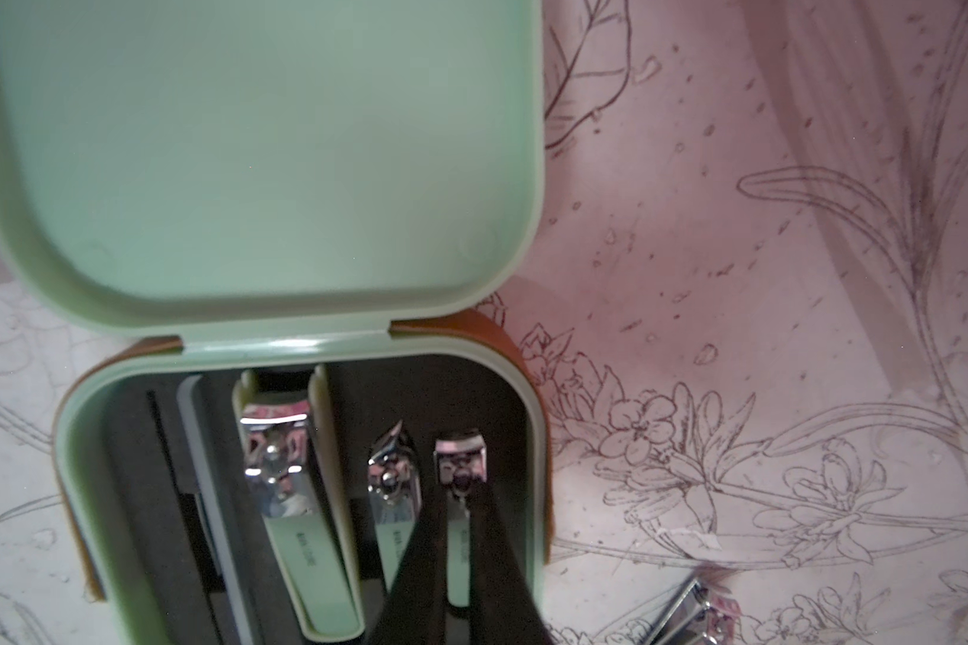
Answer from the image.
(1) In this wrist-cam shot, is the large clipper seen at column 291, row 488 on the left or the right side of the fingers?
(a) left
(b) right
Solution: a
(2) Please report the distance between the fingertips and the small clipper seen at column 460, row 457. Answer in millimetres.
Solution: 12 mm
